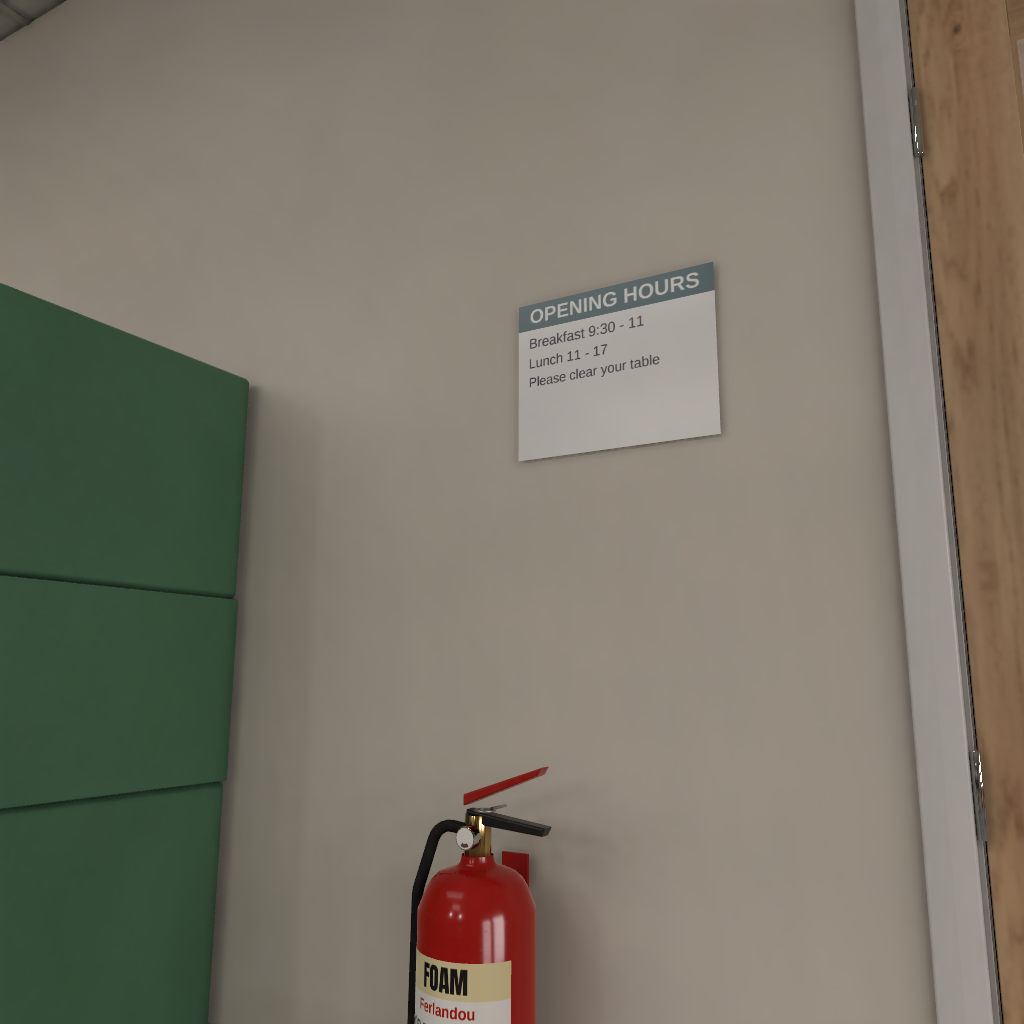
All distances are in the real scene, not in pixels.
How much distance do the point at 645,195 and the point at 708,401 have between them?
332 mm

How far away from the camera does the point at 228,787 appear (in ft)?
4.747

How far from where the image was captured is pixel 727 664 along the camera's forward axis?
1066 millimetres

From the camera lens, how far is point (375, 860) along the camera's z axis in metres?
1.276

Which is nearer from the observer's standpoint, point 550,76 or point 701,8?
point 701,8

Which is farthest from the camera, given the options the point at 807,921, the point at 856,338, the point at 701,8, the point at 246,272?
the point at 246,272

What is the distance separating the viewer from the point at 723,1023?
1000 mm

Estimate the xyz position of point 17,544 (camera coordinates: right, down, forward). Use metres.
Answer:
(-0.667, 0.044, 1.165)

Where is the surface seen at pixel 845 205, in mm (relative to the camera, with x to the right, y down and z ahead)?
(420, -386, 1088)

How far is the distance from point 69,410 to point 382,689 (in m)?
0.613

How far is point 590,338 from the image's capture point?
1236 mm

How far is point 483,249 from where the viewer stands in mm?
1366

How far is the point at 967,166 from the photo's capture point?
102.4 centimetres

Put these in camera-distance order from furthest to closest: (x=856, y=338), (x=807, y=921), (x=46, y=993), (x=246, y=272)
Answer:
(x=246, y=272) → (x=46, y=993) → (x=856, y=338) → (x=807, y=921)

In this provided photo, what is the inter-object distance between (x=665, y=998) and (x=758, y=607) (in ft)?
1.582

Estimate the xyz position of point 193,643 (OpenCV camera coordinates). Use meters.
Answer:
(-0.517, 0.213, 1.401)

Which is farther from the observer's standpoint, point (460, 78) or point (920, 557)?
point (460, 78)

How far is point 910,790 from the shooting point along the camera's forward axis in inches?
37.17

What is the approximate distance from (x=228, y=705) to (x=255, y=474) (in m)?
0.402

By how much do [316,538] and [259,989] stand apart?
0.709 m

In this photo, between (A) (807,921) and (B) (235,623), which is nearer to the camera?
(A) (807,921)

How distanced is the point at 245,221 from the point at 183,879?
1.180 meters

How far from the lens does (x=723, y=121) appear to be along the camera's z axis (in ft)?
3.913
